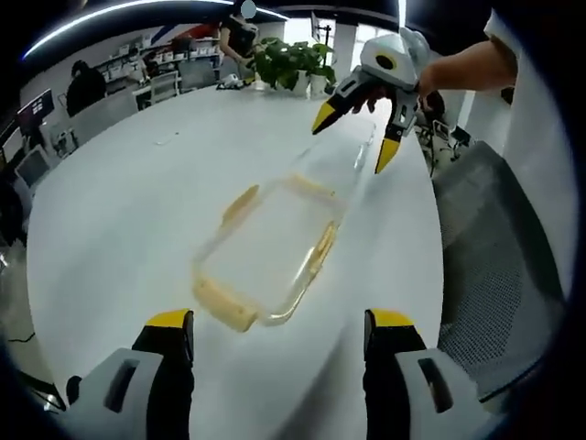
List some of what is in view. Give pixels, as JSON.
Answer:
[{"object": "white table", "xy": [119, 211]}, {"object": "clear container", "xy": [270, 261]}]

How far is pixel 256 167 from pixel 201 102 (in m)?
0.60

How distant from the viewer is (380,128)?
1.750 ft

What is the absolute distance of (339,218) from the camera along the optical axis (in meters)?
0.24

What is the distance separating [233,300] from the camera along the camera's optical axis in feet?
0.52

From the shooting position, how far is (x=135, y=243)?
18.2cm

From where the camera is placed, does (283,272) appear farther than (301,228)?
No

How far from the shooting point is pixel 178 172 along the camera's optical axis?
279 mm

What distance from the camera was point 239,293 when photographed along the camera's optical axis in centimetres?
16.3

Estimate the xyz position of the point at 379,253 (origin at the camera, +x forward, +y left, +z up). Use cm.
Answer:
(20.5, -10.4, -3.6)

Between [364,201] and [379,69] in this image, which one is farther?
[364,201]

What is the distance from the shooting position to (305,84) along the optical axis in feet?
2.26

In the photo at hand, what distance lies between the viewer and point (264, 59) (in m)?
0.58

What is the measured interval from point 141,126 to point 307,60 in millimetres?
679

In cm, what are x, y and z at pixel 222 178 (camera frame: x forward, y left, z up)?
(27.3, 10.0, 6.5)

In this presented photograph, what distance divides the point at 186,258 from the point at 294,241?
0.12m

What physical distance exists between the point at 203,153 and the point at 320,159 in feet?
0.71

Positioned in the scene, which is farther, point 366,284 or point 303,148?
point 303,148
